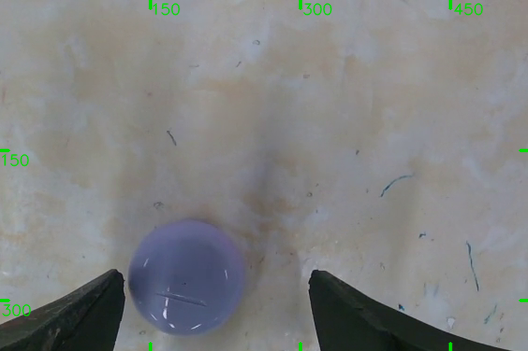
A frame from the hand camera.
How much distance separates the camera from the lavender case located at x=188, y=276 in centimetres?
14.7 cm
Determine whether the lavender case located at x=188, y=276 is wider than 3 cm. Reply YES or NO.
YES
